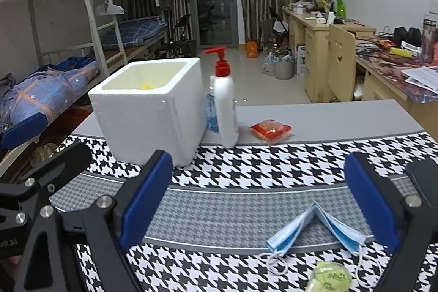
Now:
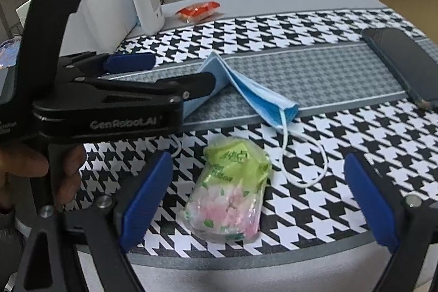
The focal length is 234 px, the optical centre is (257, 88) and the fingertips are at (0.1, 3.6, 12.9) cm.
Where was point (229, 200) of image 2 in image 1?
out of view
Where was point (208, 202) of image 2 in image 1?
out of view
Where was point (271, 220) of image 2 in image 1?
out of view
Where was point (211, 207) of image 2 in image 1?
out of view
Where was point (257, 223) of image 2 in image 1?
out of view
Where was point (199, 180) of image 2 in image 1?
[311, 290]
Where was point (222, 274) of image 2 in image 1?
out of view
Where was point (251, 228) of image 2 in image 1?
out of view
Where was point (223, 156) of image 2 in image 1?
[329, 276]
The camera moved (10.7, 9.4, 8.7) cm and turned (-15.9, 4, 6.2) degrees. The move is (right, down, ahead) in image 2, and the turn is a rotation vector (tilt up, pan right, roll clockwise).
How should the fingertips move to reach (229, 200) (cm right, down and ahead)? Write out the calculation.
Same point in image 1: out of view, so can't triangulate
Depth by eye ≈ 13.7 cm
Right of the camera ≈ -1.8 cm
Down from the camera ≈ 7.2 cm
Offset = (right, down, depth) − fingertips = (-1.8, 7.2, 13.7) − (0.1, 3.6, 12.9) = (-1.9, 3.6, 0.8) cm
Would closing now pinch that exact spot? no
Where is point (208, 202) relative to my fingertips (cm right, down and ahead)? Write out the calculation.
Same point in image 1: out of view, so can't triangulate
Depth by eye ≈ 13.2 cm
Right of the camera ≈ -3.1 cm
Down from the camera ≈ 7.1 cm
Offset = (right, down, depth) − fingertips = (-3.1, 7.1, 13.2) − (0.1, 3.6, 12.9) = (-3.2, 3.5, 0.3) cm
Would closing now pinch that exact spot? no
